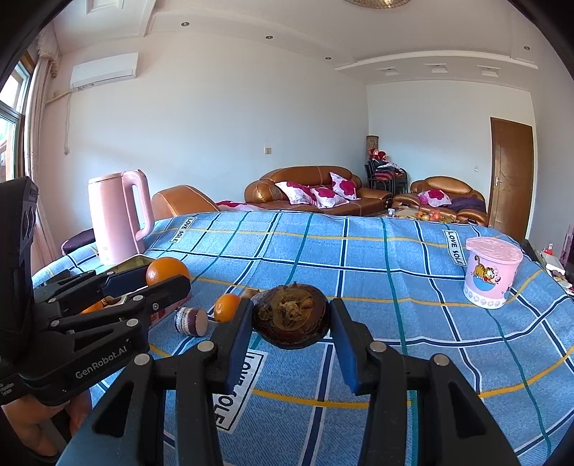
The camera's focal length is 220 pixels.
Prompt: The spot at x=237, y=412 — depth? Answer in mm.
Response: approximately 140 millimetres

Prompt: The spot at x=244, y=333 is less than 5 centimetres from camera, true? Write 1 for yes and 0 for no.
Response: 0

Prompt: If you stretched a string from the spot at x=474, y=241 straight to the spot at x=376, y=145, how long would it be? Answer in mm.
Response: approximately 4456 millimetres

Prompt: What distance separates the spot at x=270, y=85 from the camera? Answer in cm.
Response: approximately 243.6 centimetres

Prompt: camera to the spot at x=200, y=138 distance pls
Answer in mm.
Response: approximately 2137 millimetres

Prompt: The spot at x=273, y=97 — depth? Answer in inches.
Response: approximately 99.6 inches

